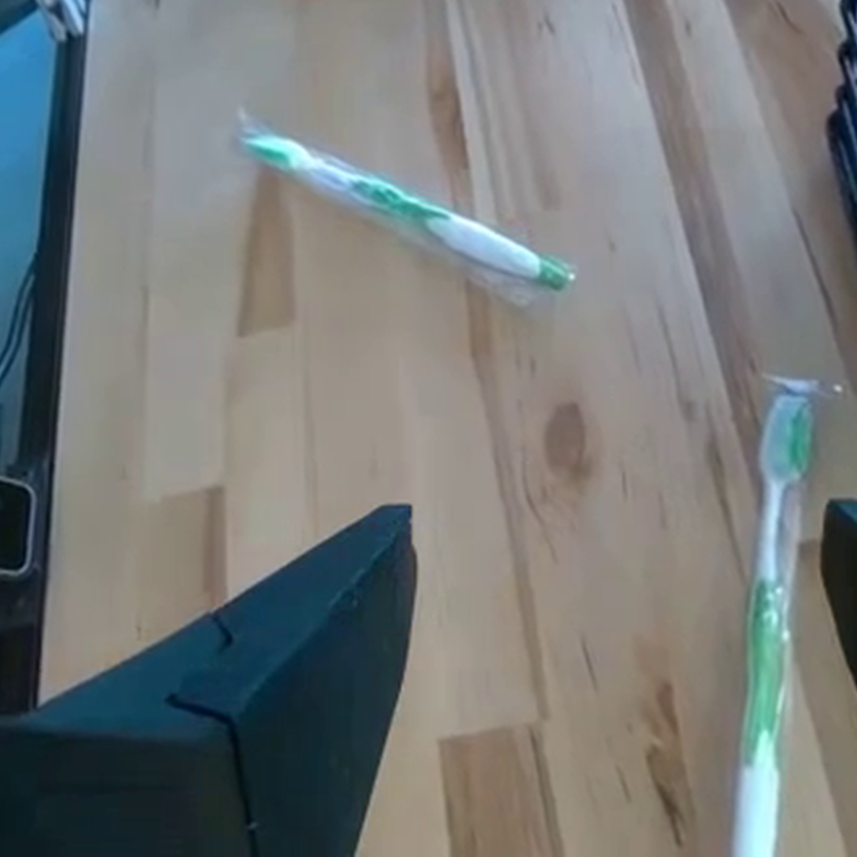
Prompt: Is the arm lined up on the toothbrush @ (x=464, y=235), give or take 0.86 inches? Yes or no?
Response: no

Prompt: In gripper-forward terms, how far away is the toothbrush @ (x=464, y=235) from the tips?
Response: 10.9 inches

